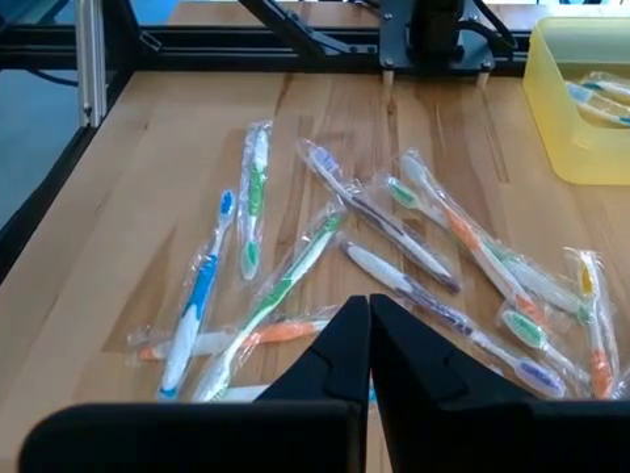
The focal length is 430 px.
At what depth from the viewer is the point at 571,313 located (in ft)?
0.949

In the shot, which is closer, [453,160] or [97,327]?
[97,327]

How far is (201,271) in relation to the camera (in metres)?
0.325

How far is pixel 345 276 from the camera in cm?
32.2

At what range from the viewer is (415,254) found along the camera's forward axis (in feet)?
1.070

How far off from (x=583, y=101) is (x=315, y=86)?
28.4 centimetres

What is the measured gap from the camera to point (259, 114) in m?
0.453

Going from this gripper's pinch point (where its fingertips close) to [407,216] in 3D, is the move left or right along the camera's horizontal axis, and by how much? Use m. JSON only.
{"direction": "right", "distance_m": 0.062}

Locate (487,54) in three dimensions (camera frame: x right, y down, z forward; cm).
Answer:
(19.2, -20.2, 46.2)

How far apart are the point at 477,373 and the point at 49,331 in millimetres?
327

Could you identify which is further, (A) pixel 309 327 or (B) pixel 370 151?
(B) pixel 370 151

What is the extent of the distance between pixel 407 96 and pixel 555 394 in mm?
329

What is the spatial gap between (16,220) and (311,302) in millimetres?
270

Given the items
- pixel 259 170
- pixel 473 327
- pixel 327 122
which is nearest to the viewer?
pixel 473 327

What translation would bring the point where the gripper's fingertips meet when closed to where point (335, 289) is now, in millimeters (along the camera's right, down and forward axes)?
(0, 21, 207)

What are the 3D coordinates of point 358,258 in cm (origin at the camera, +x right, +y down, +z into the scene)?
(3.4, 1.7, 32.7)

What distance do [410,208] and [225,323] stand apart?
6.92 inches

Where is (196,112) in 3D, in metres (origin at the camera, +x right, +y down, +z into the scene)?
(-0.127, -0.133, 0.462)

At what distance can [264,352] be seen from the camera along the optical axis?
0.949 feet

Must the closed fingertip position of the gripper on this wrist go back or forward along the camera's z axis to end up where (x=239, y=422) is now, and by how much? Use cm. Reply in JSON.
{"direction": "back", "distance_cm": 7.4}

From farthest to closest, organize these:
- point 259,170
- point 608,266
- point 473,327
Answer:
point 259,170, point 608,266, point 473,327

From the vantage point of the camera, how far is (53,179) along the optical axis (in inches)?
15.95

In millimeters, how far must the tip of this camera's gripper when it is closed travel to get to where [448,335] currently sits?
199

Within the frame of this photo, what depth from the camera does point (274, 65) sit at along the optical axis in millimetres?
498

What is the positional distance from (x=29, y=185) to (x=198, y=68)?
0.740 feet

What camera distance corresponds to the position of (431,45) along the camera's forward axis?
1.505 ft
